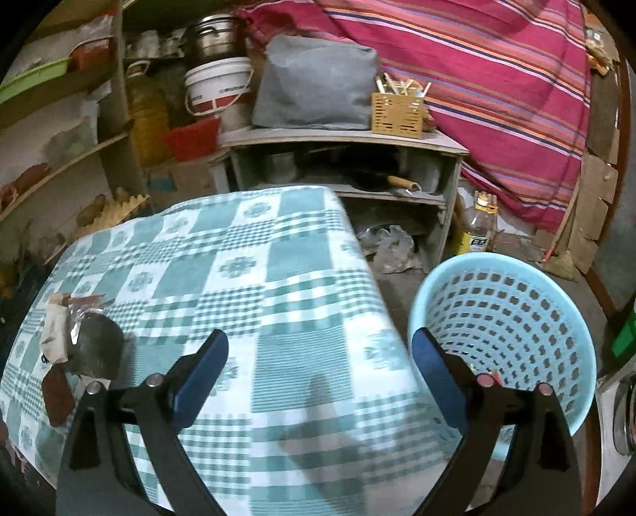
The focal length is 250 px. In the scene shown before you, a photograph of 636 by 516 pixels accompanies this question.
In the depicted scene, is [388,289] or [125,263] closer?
[125,263]

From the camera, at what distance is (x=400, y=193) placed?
2.466 feet

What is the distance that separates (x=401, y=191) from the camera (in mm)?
760

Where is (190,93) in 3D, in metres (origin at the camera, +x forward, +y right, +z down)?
(0.755, -0.551, -0.716)

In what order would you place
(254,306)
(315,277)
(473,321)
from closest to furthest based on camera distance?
(254,306)
(315,277)
(473,321)

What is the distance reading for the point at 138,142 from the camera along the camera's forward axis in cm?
65.1

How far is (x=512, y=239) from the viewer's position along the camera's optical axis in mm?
1134

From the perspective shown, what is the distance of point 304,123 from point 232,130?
1.116 feet

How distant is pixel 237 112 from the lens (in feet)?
2.72

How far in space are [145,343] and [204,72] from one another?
97.9 centimetres

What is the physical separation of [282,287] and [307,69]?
71.9 centimetres

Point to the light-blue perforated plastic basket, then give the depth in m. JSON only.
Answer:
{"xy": [505, 322], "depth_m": 0.281}

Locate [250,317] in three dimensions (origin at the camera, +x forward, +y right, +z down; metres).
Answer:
(0.239, -0.070, 0.058)

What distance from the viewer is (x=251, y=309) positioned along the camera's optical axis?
0.25 m

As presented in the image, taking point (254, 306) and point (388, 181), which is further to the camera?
point (388, 181)

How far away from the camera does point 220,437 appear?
0.465 feet

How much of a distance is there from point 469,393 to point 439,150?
2.322 feet

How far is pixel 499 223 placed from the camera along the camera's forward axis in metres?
1.12
